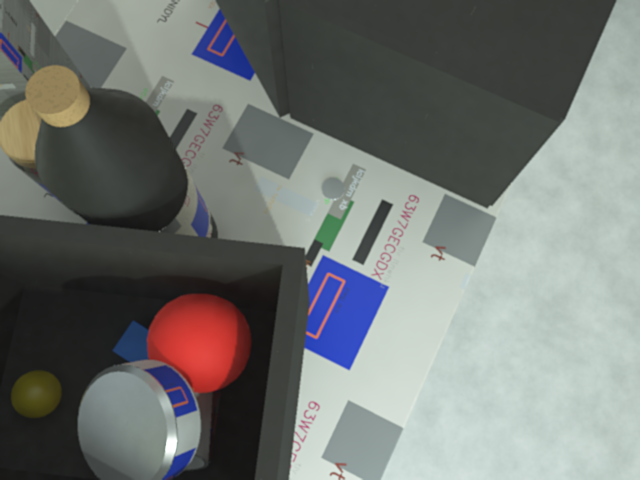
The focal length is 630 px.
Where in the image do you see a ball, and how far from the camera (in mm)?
(36,394), 566 mm

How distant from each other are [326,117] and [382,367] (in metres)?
0.256

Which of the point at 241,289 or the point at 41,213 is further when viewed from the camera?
the point at 41,213

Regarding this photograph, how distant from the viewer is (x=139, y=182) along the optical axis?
413mm

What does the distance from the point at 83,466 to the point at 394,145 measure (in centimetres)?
42.6

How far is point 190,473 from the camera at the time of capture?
0.587m

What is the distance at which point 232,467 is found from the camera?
58.8 centimetres

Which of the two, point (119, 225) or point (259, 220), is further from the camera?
point (259, 220)

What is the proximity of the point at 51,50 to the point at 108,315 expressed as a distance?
0.257 m

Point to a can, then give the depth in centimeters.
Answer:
(139,422), 41.4 centimeters

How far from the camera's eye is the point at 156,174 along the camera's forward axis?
16.59 inches

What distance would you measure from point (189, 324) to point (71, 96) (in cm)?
17.7

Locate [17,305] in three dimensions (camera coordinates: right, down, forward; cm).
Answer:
(-29.9, 6.5, 62.3)

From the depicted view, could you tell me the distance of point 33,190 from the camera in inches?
26.13

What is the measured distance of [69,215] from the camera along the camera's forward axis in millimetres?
656

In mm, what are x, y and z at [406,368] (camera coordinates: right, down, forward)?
(84, 125, 616)

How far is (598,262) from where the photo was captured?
4.170 feet

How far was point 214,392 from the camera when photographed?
0.568 m

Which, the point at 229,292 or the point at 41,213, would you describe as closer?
the point at 229,292
